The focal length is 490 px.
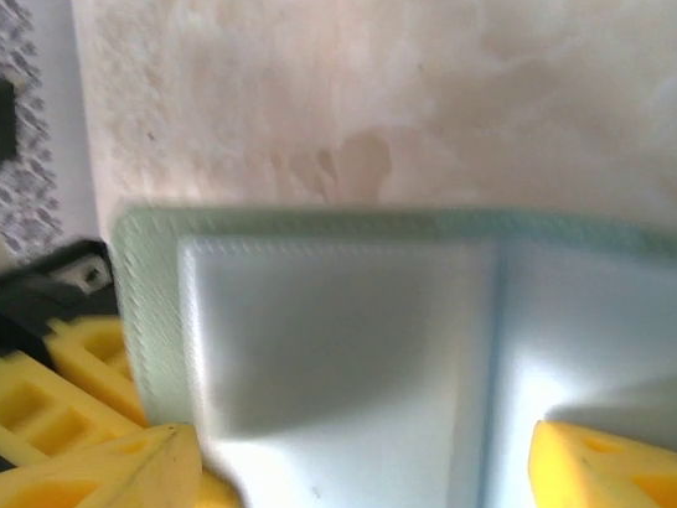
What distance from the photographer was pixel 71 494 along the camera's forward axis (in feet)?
0.240

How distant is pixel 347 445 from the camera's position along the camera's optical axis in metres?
0.098

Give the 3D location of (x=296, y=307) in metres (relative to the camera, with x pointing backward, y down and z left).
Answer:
(-0.089, 0.010, 0.007)

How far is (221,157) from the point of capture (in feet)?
0.807

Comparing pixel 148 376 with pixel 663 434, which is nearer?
pixel 663 434

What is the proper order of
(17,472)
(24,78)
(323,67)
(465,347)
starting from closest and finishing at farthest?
1. (17,472)
2. (465,347)
3. (323,67)
4. (24,78)

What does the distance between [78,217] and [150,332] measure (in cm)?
60.7

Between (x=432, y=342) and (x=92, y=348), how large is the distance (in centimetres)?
8.8

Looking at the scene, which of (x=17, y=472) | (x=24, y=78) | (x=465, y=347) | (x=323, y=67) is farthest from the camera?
(x=24, y=78)

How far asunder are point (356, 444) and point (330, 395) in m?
0.012

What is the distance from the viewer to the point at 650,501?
2.36 inches

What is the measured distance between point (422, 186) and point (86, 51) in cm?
50.0

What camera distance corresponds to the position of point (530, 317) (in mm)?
91

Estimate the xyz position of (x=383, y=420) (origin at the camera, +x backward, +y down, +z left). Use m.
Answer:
(-0.096, 0.033, -0.009)

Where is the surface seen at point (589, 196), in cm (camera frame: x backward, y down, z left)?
(-9.3, -1.1, -4.9)

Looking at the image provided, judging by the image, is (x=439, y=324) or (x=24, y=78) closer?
(x=439, y=324)

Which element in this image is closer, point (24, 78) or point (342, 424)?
point (342, 424)

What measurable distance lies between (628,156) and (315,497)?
0.092m

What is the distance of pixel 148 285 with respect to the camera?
0.313 ft

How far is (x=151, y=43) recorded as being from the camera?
1.036 ft

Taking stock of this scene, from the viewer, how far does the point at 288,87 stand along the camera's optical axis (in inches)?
7.16

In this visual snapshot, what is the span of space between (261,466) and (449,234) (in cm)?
6.2

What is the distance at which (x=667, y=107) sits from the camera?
7.9cm
